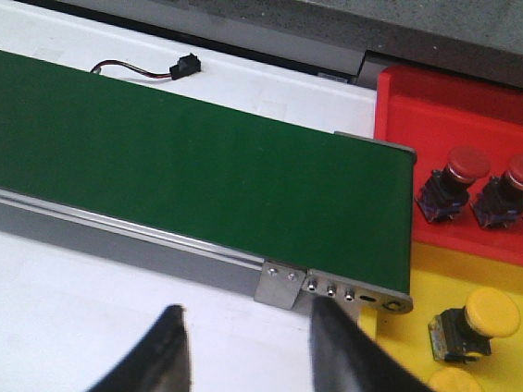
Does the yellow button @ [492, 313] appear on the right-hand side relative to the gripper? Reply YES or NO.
YES
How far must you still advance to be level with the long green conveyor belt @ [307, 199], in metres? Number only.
0.260
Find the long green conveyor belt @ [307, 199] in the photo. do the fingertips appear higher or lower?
lower
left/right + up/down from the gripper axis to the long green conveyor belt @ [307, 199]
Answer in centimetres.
right: 5.2, then down: 5.2
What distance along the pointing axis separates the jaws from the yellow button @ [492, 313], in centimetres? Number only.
17.9
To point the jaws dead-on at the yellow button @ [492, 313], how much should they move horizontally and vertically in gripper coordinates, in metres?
right: 0.175, then down: 0.112
